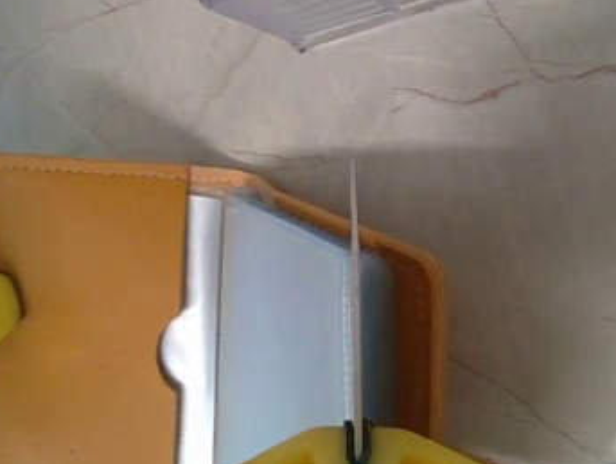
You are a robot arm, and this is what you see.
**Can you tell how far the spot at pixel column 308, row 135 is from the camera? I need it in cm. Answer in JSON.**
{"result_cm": 17.5}

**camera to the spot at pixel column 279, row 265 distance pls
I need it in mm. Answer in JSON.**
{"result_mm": 165}

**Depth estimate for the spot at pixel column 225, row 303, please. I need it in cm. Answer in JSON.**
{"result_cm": 18.3}

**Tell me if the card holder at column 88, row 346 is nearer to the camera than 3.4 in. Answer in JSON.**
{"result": false}

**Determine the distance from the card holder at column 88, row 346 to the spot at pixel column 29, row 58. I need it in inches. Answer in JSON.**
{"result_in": 4.2}

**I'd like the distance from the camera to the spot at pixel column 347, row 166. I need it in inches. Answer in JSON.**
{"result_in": 6.7}

